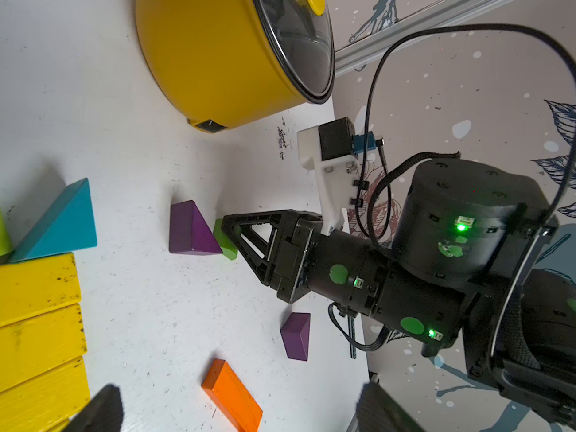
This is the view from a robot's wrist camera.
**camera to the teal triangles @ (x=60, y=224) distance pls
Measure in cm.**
14.9

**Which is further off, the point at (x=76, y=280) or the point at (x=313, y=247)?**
point at (x=313, y=247)

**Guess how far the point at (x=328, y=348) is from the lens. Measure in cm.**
53.6

